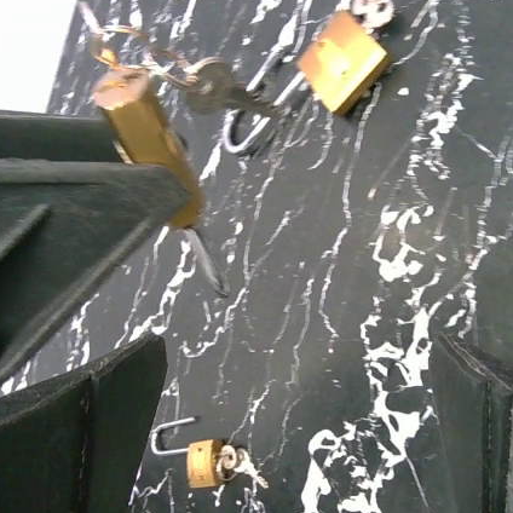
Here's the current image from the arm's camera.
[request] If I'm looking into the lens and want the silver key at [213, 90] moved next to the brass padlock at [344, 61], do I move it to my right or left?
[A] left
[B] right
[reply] [A]
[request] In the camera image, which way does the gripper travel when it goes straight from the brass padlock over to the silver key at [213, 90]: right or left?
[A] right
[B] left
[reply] [B]
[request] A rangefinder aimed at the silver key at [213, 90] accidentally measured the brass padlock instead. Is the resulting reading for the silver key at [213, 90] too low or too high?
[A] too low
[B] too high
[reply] [B]
